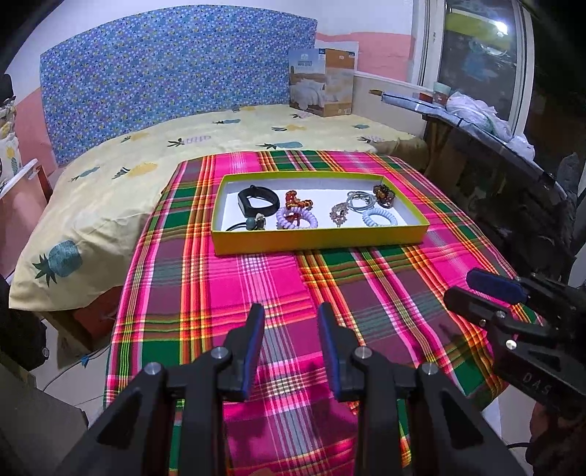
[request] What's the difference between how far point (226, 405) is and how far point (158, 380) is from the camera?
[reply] 3.0 in
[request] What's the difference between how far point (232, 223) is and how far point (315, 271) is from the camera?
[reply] 2.0 in
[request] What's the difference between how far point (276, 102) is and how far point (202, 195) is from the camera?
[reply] 43.4 in
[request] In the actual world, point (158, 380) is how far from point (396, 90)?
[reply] 65.1 in
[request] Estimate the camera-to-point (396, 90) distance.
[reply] 41.9 in
